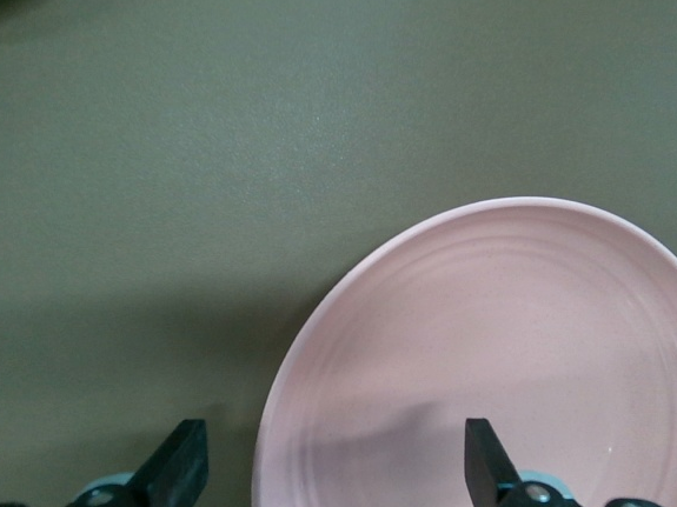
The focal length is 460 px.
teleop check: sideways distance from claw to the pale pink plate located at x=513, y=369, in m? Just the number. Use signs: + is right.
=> 0.073
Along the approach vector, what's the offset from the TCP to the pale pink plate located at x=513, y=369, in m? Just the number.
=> 0.028
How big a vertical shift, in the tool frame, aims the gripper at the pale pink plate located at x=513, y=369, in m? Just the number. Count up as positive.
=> 0.013
